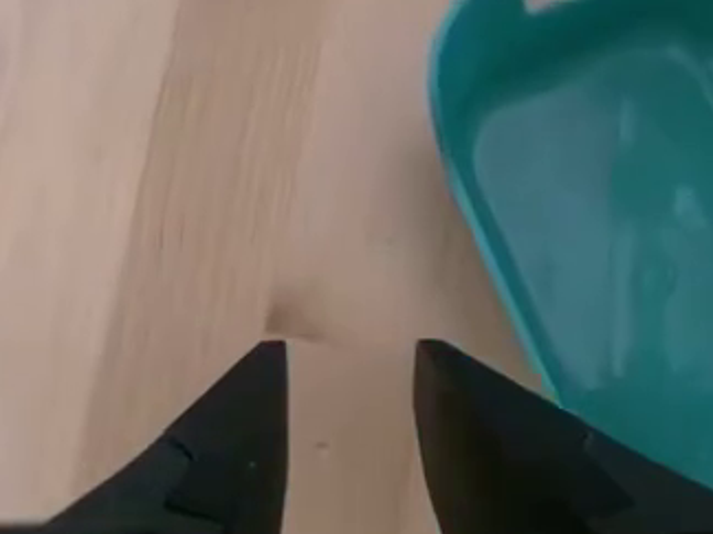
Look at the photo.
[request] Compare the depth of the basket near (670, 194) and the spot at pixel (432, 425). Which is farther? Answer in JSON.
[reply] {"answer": "basket near (670, 194)"}
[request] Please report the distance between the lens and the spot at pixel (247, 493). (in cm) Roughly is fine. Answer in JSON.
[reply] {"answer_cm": 6}
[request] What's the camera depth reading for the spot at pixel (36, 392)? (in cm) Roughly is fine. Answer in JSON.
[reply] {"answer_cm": 19}
